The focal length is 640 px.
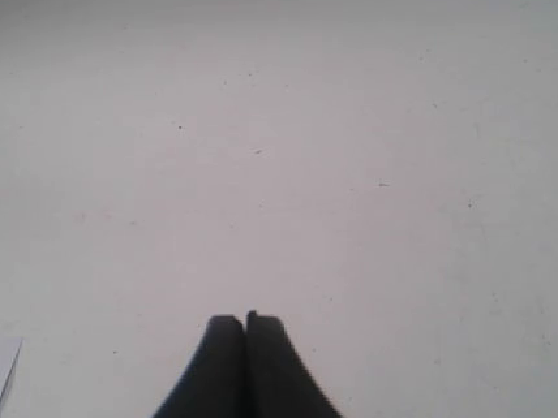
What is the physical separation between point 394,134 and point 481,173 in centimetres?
5.6

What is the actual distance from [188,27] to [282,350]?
42.5cm

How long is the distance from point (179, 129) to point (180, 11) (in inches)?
6.19

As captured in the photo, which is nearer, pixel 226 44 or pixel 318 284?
pixel 318 284

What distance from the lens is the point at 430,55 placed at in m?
0.462

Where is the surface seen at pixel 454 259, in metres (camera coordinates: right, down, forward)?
(0.085, 0.025, 0.322)

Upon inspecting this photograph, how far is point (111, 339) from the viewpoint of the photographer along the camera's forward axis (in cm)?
28.3

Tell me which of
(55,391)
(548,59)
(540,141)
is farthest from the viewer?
(548,59)

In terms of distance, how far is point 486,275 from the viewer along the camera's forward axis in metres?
0.315

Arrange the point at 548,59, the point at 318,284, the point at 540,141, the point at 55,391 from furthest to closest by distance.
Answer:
the point at 548,59 > the point at 540,141 > the point at 318,284 > the point at 55,391

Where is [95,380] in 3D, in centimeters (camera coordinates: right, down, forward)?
(-7.7, 7.2, 26.8)

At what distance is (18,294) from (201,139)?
143 mm

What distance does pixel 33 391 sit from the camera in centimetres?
26.4

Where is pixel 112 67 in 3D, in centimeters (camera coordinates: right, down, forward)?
(-11.8, -10.1, 44.7)

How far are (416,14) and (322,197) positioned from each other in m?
0.224

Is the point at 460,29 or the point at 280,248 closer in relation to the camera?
the point at 280,248

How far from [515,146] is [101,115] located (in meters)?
0.254

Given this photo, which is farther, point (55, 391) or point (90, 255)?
point (90, 255)

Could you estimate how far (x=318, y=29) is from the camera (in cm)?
48.8

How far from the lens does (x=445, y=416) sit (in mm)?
262

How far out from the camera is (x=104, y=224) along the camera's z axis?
0.333 meters

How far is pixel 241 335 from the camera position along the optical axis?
0.353 feet

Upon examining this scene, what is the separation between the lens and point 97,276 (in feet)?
1.010
